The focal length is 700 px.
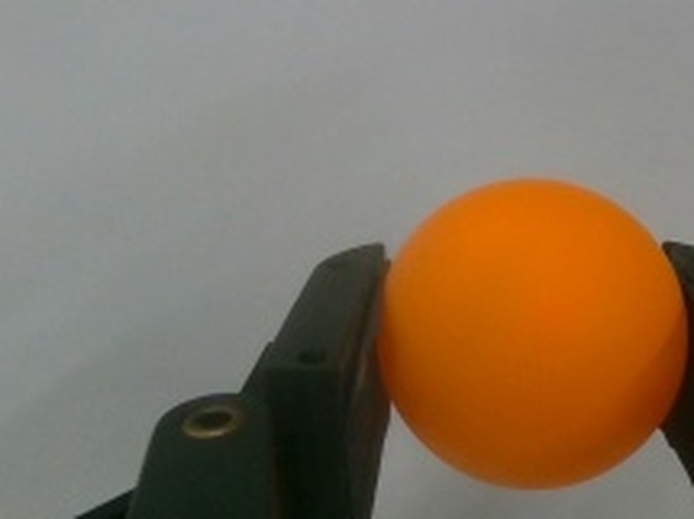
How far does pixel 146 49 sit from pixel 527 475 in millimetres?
198

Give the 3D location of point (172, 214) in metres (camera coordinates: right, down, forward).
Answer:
(-0.045, -0.012, 0.196)

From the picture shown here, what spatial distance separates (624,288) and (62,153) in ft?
0.58

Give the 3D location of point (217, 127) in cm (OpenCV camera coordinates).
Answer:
(-3.7, -3.9, 21.4)

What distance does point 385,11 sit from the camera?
25.0cm

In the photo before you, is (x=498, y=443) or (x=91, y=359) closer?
(x=498, y=443)

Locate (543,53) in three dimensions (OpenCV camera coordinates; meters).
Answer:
(0.070, -0.074, 0.243)

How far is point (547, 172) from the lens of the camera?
8.30 inches

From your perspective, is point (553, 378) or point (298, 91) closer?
point (553, 378)

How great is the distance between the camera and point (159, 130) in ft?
0.70

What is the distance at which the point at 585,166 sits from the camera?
0.21m

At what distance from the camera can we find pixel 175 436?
0.07m

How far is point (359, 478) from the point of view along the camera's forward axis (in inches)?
3.04

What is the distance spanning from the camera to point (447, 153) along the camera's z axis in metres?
0.21

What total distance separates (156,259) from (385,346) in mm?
118

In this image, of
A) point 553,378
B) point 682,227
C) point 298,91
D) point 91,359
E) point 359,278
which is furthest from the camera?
point 298,91

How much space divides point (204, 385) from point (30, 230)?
0.06 meters

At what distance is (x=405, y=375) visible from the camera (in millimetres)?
79

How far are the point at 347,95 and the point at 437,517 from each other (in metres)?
0.13

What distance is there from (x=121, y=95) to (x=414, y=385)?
6.75 inches

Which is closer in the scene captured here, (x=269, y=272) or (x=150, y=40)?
(x=269, y=272)

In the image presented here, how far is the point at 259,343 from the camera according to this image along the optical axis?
175 millimetres

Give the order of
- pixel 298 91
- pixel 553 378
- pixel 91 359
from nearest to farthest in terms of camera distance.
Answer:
pixel 553 378
pixel 91 359
pixel 298 91
